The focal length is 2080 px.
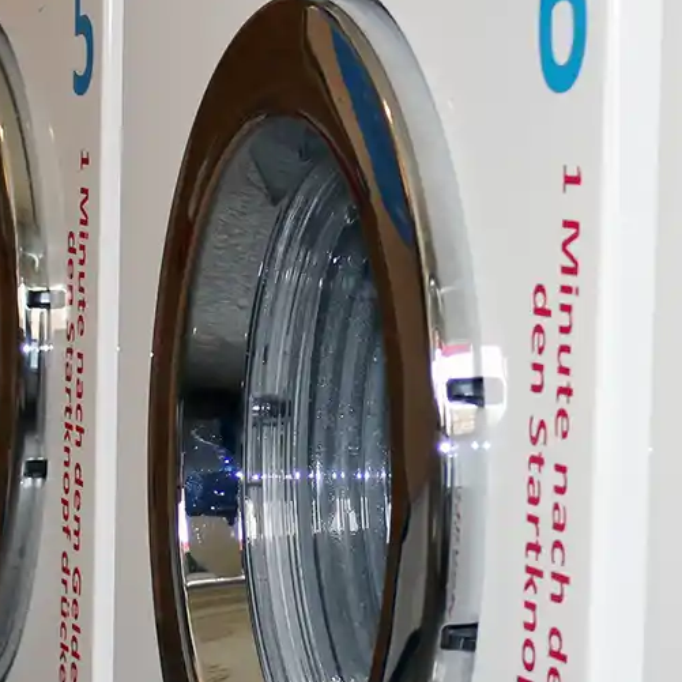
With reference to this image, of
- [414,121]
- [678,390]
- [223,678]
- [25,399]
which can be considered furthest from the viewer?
[25,399]

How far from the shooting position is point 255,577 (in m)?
1.34

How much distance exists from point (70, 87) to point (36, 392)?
223 millimetres

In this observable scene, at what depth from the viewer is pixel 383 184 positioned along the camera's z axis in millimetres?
1045

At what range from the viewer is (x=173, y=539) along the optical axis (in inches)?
52.3

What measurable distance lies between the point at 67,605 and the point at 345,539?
0.25 m

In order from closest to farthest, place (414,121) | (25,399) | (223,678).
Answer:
(414,121) < (223,678) < (25,399)

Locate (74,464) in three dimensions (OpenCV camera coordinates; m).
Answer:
(-0.19, 0.09, 1.49)

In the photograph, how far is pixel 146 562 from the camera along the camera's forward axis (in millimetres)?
1393

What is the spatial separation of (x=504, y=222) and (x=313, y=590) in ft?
1.42

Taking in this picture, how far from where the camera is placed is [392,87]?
41.8 inches

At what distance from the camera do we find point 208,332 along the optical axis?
1334 millimetres

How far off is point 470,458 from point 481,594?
0.22ft

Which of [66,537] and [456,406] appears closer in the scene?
[456,406]

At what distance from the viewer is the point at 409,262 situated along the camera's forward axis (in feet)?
3.35

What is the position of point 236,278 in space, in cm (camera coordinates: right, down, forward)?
(-7, -4, 134)

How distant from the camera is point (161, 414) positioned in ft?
4.44

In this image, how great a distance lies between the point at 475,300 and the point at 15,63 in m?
0.71

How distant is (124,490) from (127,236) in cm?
17

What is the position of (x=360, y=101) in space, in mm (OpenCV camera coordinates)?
(10, -122, 1070)

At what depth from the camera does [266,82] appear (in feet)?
3.90

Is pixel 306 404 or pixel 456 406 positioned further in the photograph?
pixel 306 404

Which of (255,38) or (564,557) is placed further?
(255,38)
